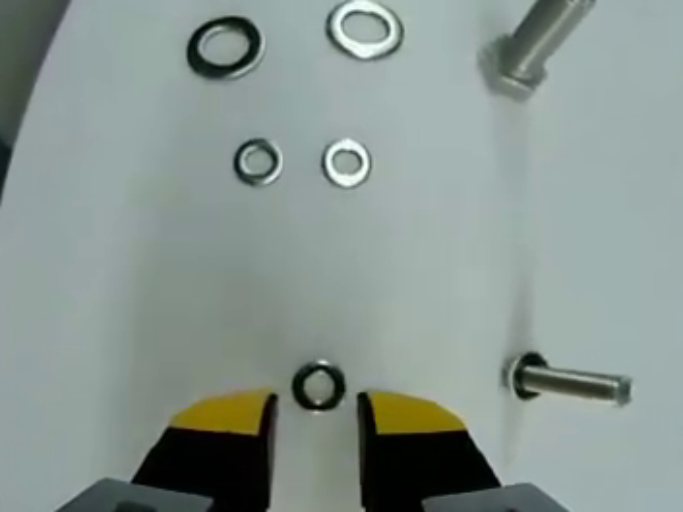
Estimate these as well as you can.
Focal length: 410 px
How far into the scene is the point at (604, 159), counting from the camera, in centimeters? From the viewpoint of this photo, the point at (604, 159) is 17.2 cm away.
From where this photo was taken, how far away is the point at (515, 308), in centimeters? The depth at the point at (515, 308) is 15.4 cm.
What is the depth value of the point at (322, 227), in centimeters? The point at (322, 227) appears at a camera distance of 15.0 cm.
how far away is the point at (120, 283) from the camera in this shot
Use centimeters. The point at (120, 283) is at a depth of 13.8 cm.
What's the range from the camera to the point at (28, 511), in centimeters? The point at (28, 511) sits 11.6 cm from the camera.
